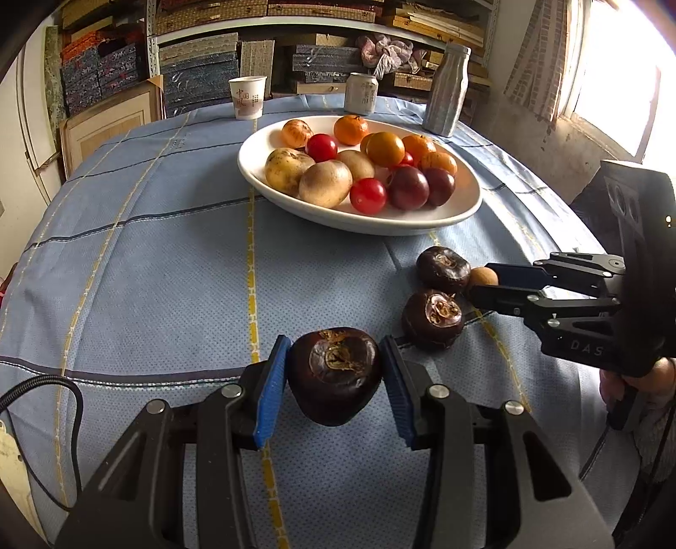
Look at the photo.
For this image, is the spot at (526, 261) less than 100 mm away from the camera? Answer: No.
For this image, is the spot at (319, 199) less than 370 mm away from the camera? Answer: Yes.
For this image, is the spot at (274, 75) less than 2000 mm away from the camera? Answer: Yes.
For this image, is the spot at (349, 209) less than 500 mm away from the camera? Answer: Yes.
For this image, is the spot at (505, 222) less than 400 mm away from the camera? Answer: Yes.
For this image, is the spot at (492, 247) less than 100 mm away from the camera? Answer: No.
